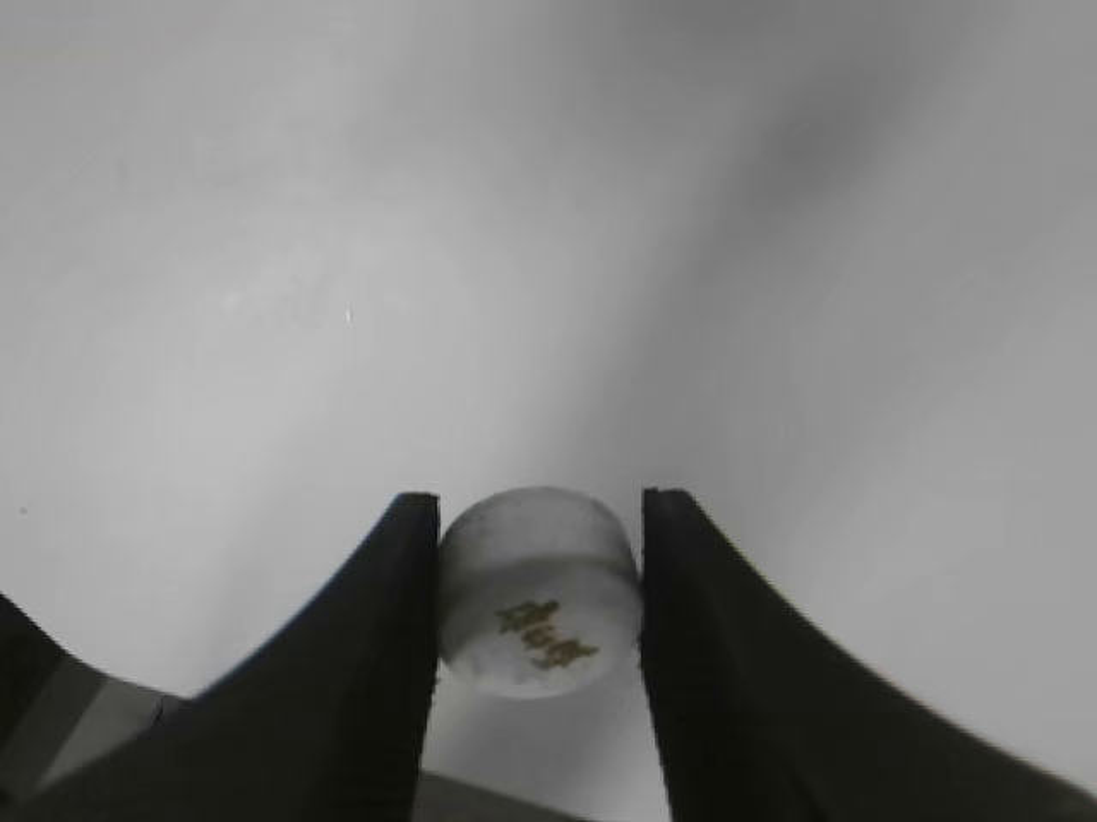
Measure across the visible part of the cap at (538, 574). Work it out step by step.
Real span ≈ 2.9 cm
Edges: (535, 487), (543, 697)
Apparent span = √((543 − 535)² + (697 − 487)²) = 210 px
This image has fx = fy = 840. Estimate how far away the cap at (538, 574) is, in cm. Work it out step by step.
Distance = focal length × real span ÷ apparent span = 840 × 2.9 ÷ 210 = 11.6 cm
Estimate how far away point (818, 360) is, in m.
0.268
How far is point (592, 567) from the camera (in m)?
0.109
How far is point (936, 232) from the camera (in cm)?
25.3
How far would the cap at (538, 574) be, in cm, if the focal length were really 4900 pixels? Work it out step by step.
Distance = focal length × real span ÷ apparent span = 4900 × 2.9 ÷ 210 = 67.7 cm
